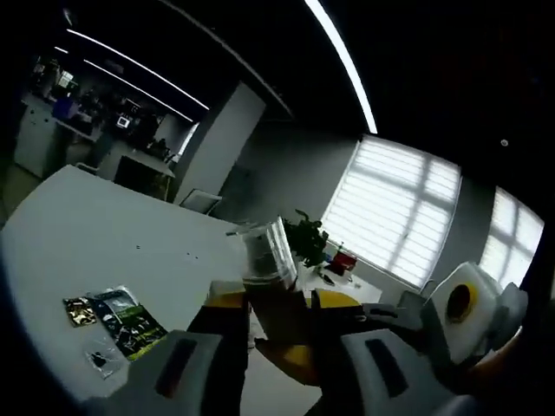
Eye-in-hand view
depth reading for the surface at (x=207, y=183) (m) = 2.91
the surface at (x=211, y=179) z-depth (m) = 2.93
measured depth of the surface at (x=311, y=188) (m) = 2.87
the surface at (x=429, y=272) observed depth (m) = 1.66
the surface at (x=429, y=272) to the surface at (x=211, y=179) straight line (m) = 3.59
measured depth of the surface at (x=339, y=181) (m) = 2.67
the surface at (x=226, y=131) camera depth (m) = 2.75
